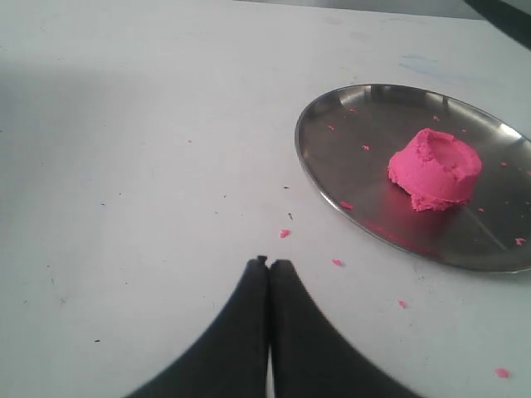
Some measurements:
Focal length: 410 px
[request] Looking at the image, how far left or right of the fingertips is the pink dough at pixel 437,167?
[reply] 5.5 in right.
[request] The round steel plate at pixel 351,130 is to the right of the end effector, true? Answer yes or no.
[reply] Yes.
[request] How far does the TCP still need to travel forward to reach the level of the round steel plate?
[reply] About 12.5 in.
[request] Estimate depth: the pink dough at pixel 437,167.
[reply] About 13.2 in.
